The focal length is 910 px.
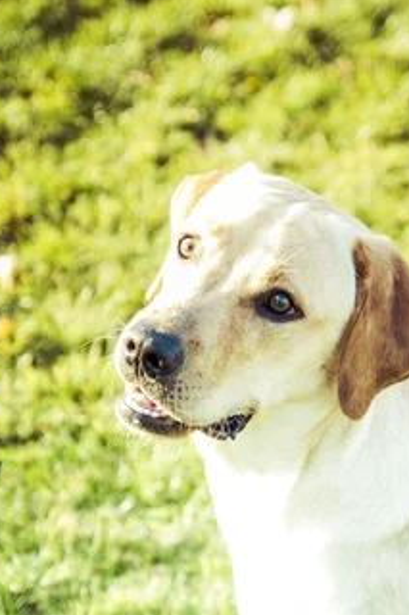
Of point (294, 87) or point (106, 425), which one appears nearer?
point (106, 425)

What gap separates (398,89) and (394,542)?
382 cm

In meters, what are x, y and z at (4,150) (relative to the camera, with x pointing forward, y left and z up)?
(5.43, 1.16, 0.91)

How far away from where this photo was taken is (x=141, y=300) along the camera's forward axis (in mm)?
4551

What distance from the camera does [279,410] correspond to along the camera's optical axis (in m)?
2.26

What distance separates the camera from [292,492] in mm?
2261

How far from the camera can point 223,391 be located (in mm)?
2212

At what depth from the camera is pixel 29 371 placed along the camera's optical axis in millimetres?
4250

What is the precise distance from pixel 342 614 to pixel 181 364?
29.0 inches

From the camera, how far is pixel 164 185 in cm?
508

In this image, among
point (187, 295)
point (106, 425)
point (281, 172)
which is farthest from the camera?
point (281, 172)

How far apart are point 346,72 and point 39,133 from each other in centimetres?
189

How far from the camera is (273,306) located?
229 centimetres

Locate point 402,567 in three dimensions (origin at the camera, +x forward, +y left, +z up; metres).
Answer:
(2.19, -0.49, -0.64)

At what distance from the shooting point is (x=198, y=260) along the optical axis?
2.46 meters

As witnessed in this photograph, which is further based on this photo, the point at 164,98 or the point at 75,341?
the point at 164,98

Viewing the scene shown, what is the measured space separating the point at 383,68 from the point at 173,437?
391cm

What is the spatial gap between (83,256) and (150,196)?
53cm

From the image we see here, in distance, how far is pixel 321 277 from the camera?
7.53ft

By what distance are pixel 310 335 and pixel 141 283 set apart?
2.43m

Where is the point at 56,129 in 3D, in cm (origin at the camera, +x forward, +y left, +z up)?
(548, 87, 104)

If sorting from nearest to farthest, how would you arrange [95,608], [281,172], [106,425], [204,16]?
[95,608] → [106,425] → [281,172] → [204,16]

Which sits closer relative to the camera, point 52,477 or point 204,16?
point 52,477
